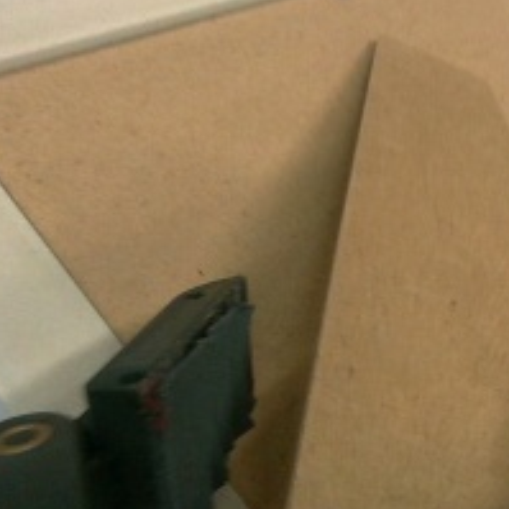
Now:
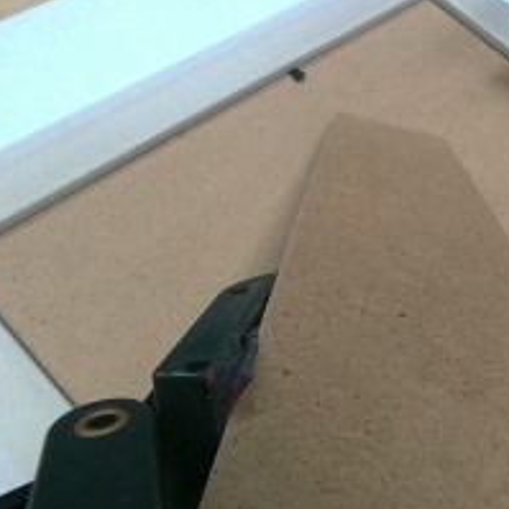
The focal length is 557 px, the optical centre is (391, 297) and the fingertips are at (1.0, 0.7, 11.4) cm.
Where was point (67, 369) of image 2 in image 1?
[65, 238]
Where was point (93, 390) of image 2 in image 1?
[95, 265]
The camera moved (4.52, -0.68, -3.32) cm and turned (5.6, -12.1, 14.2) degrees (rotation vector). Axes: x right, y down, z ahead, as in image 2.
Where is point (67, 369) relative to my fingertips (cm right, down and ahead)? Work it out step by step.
Same point in image 1: (65, 238)
Lens distortion: small
Corrected for the turn = (65, 238) rotated by (-5.6, 12.1, -14.2) degrees = (209, 356)
Disparity in x = 209 - 67 = 142 px
Pixels from centre = 209 - 391 = -182 px
Depth = (focal length * move right - pixels from centre * move ahead) / disparity = (557 * 4.52 - (-182) * (-3.32)) / 142 = (2517.64 - 604.24) / 142 = 1913.4 / 142 = 13.5 cm
Right of the camera = (x - centre x) * depth / focal length = (67 - 391) * 13.5 / 557 = -7.9 cm
Down from the camera = (y - centre y) * depth / focal length = (369 - 297) * 13.5 / 557 = 1.7 cm
From the fingertips = (right, down, depth) - fingertips = (-7.9, 1.7, 13.5) - (1.0, 0.7, 11.4) = (-8.9, 1.0, 2.1) cm
Between the fingers? no
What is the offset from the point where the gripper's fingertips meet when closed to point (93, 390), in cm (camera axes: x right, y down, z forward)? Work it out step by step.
Same point in image 1: (95, 265)
Lens distortion: small
Corrected for the turn = (95, 265) rotated by (-5.6, 12.1, -14.2) degrees = (238, 374)
Disparity in x = 238 - 93 = 145 px
Pixels from centre = 238 - 391 = -153 px
Depth = (focal length * move right - pixels from centre * move ahead) / disparity = (557 * 4.52 - (-153) * (-3.32)) / 145 = (2517.64 - 507.96) / 145 = 2009.68 / 145 = 13.9 cm
Right of the camera = (x - centre x) * depth / focal length = (93 - 391) * 13.9 / 557 = -7.4 cm
Down from the camera = (y - centre y) * depth / focal length = (390 - 297) * 13.9 / 557 = 2.3 cm
From the fingertips = (right, down, depth) - fingertips = (-7.4, 2.3, 13.9) - (1.0, 0.7, 11.4) = (-8.4, 1.6, 2.5) cm
Between the fingers? no
